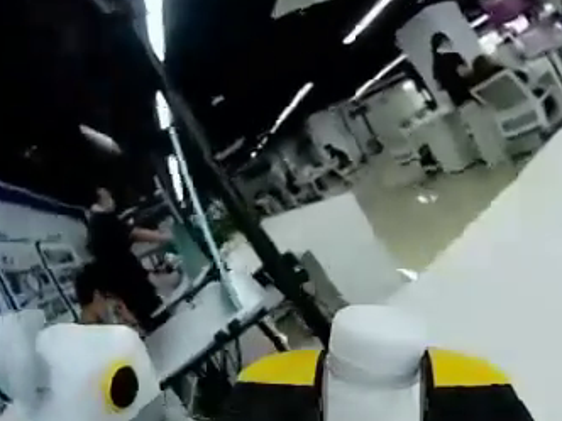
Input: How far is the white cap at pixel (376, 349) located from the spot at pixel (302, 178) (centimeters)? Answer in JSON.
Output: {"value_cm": 495}
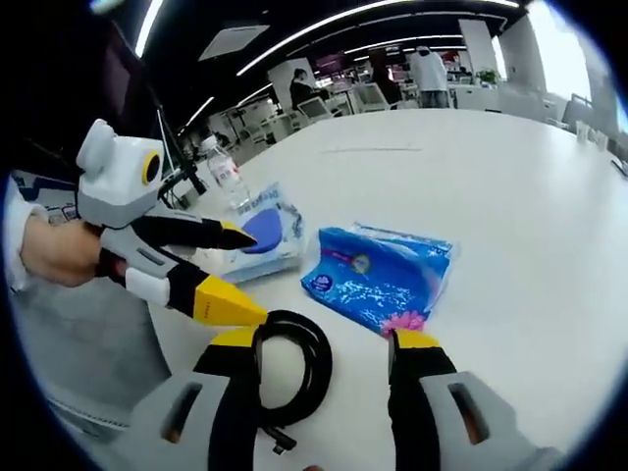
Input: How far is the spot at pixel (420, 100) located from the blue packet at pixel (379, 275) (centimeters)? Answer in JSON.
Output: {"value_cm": 303}
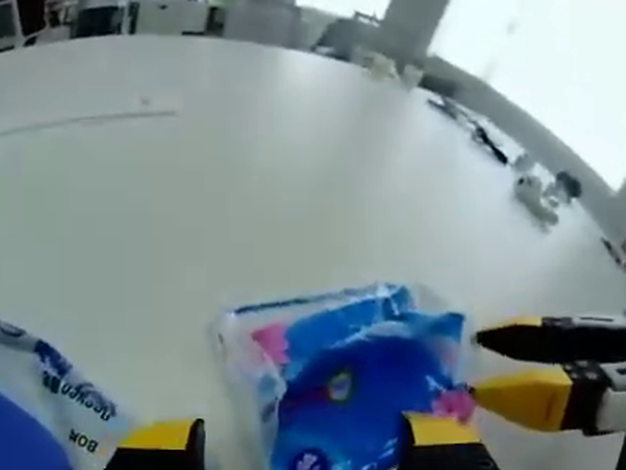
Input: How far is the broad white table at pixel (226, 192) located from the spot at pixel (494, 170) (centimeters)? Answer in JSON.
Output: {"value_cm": 65}
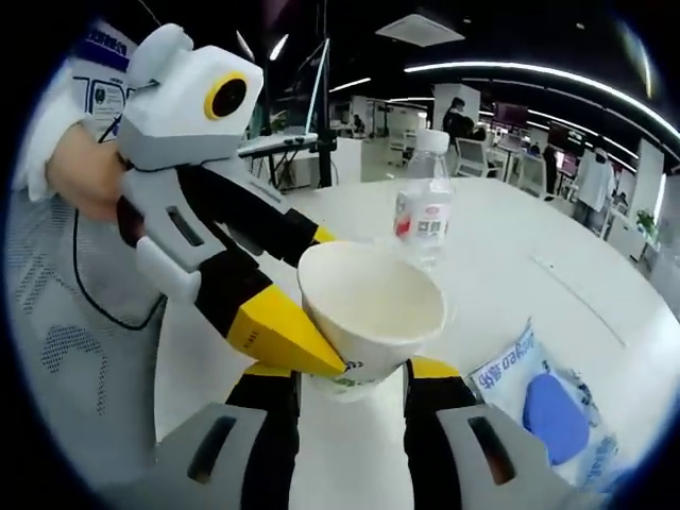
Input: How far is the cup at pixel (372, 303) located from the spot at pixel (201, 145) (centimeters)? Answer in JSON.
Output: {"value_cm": 12}
